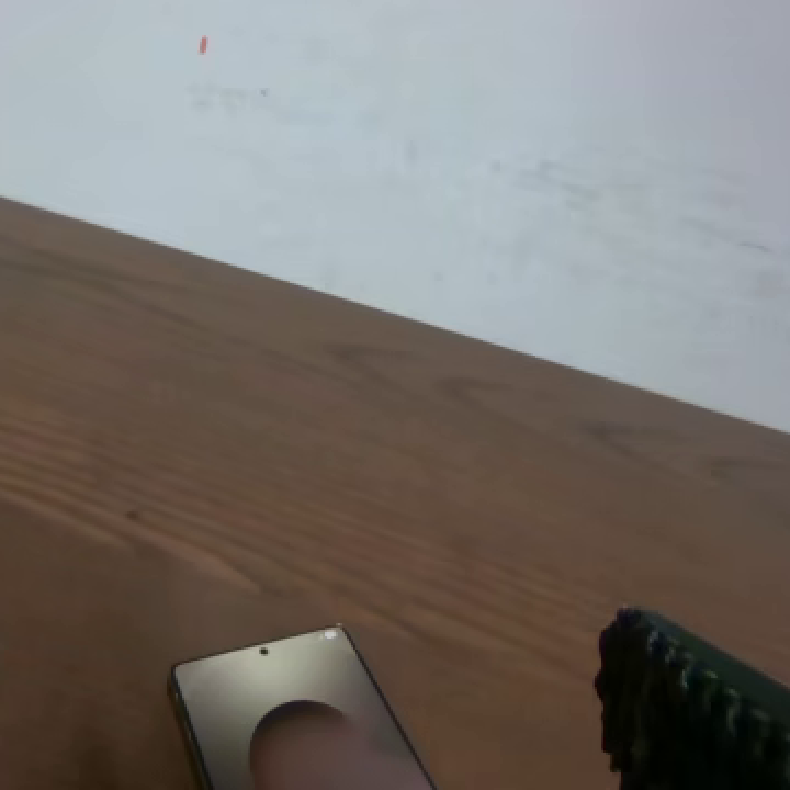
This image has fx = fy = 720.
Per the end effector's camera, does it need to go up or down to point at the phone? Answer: Down
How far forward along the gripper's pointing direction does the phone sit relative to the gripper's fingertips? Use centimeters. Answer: 11.1 centimeters
